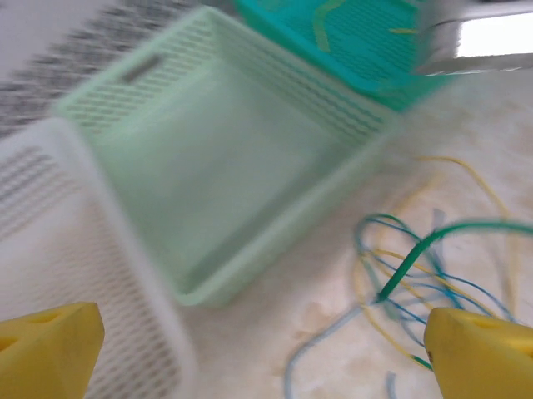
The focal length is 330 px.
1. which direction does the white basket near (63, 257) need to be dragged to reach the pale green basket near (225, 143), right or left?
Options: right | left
right
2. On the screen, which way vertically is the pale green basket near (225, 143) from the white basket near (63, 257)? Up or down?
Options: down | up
up
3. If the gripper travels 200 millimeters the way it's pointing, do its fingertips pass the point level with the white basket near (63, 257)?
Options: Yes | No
No
